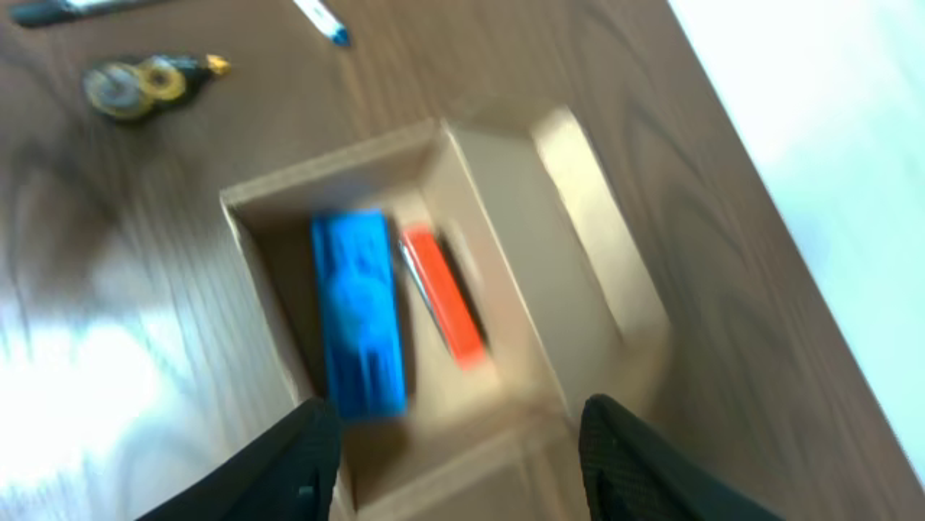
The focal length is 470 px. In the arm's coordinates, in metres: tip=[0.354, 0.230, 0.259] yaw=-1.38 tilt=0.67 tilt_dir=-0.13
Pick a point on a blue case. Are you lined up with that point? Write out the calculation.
Blue case: pixel (364, 368)
Spot straight below the gripper: (373, 375)
Offset right in the image ≈ -0.007 m
Offset up in the image ≈ 0.005 m
Image right, in the arm's axes = (cos(yaw), sin(yaw)) = (cos(-1.38), sin(-1.38)) = (0.190, -0.982)
Image up, in the arm's axes = (-sin(yaw), cos(yaw)) = (0.982, 0.190)
Move = offset right × image right + offset up × image up = -0.007 × (0.190, -0.982) + 0.005 × (0.982, 0.190) = (0.004, 0.008) m
Target = tip + move = (0.354, 0.230) + (0.004, 0.008) = (0.358, 0.238) m
Distance to move = √(0.004² + 0.008²) = 0.009 m
Lined up (within 0.02 m)? 0.009 < 0.02, so yes
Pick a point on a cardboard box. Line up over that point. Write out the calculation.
Cardboard box: pixel (489, 174)
Spot straight below the gripper: (373, 375)
Offset right in the image ≈ 0.064 m
Offset up in the image ≈ 0.130 m
Image right, in the arm's axes = (cos(yaw), sin(yaw)) = (cos(-1.38), sin(-1.38)) = (0.190, -0.982)
Image up, in the arm's axes = (-sin(yaw), cos(yaw)) = (0.982, 0.190)
Move = offset right × image right + offset up × image up = 0.064 × (0.190, -0.982) + 0.130 × (0.982, 0.190) = (0.140, -0.038) m
Target = tip + move = (0.354, 0.230) + (0.140, -0.038) = (0.494, 0.192) m
Distance to move = √(0.140² + (-0.038)²) = 0.145 m
Lined up to begin with (within 0.02 m)? 0.145 ≥ 0.02, so no
